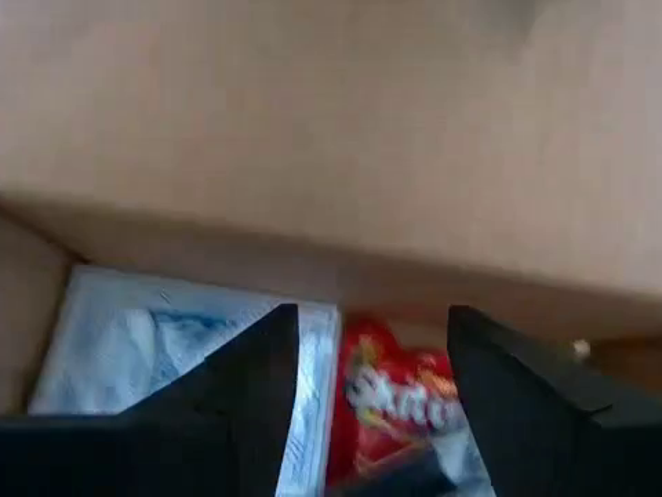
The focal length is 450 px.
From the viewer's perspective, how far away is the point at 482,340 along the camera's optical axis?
8.6 centimetres

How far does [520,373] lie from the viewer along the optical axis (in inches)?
2.88

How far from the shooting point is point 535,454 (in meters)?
0.070

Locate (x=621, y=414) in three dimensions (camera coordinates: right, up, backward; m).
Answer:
(0.038, -0.022, -0.058)

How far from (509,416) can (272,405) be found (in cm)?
4.1

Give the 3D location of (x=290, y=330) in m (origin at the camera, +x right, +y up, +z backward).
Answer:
(-0.008, -0.017, -0.091)

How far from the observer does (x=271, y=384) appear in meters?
0.076

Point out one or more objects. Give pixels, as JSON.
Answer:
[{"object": "red packet", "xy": [393, 394]}, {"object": "white-blue packet", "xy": [157, 344]}]

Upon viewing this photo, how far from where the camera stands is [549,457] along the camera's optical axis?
0.217 feet

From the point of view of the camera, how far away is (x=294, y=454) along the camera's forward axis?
0.520ft

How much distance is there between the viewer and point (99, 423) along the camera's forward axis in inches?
1.41

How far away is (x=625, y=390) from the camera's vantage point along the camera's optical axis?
65 mm

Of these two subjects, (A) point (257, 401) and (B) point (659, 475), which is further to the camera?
(A) point (257, 401)
